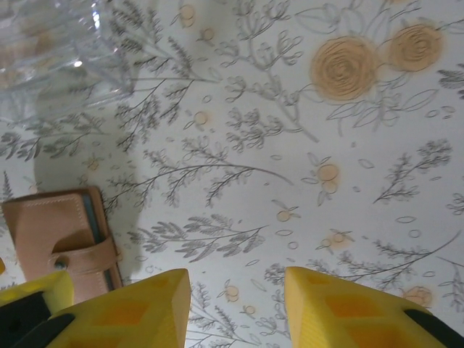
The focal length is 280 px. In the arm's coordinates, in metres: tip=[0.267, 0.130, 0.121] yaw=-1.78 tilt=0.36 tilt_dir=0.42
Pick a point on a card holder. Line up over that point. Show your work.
Card holder: pixel (59, 228)
Where the gripper would land: (268, 200)
Offset right in the image ≈ -0.154 m
Offset up in the image ≈ -0.021 m
Image right, in the arm's axes = (cos(yaw), sin(yaw)) = (cos(-1.78), sin(-1.78)) = (-0.208, -0.978)
Image up, in the arm's axes = (-sin(yaw), cos(yaw)) = (0.978, -0.208)
Move = offset right · image right + offset up · image up = -0.154 · (-0.208, -0.978) + (-0.021) · (0.978, -0.208) = (0.011, 0.155) m
Target = tip + move = (0.267, 0.130) + (0.011, 0.155) = (0.278, 0.285) m
Distance to move = √(0.011² + 0.155²) = 0.155 m
Lined up to begin with (within 0.02 m)? 0.155 ≥ 0.02, so no
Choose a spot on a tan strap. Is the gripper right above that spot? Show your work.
Tan strap: pixel (97, 257)
Where the gripper would land: (268, 200)
Offset right in the image ≈ -0.127 m
Offset up in the image ≈ -0.044 m
Image right, in the arm's axes = (cos(yaw), sin(yaw)) = (cos(-1.78), sin(-1.78)) = (-0.208, -0.978)
Image up, in the arm's axes = (-sin(yaw), cos(yaw)) = (0.978, -0.208)
Move = offset right · image right + offset up · image up = -0.127 · (-0.208, -0.978) + (-0.044) · (0.978, -0.208) = (-0.017, 0.133) m
Target = tip + move = (0.267, 0.130) + (-0.017, 0.133) = (0.250, 0.263) m
Distance to move = √((-0.017)² + 0.133²) = 0.134 m
Lined up (within 0.02 m)? 0.134 ≥ 0.02, so no
